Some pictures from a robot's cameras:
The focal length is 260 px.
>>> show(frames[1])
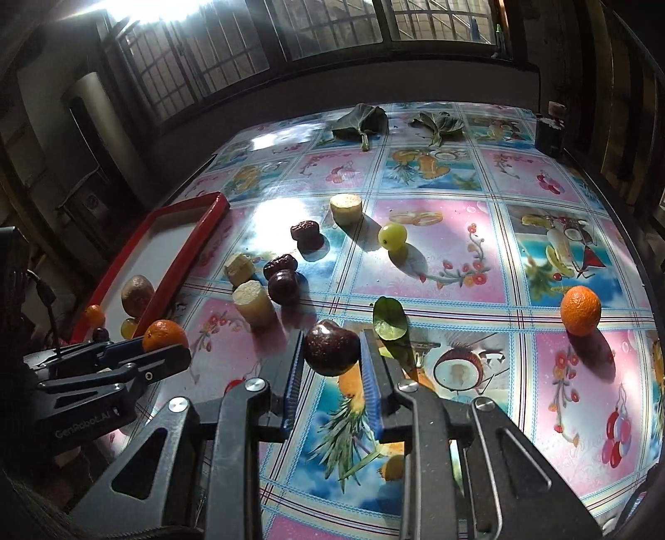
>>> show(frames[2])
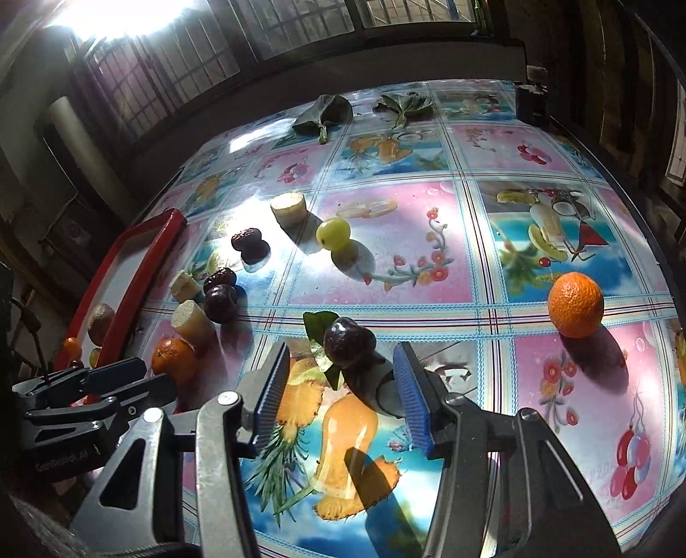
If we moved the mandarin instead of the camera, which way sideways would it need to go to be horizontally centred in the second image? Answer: left
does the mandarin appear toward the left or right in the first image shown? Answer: left
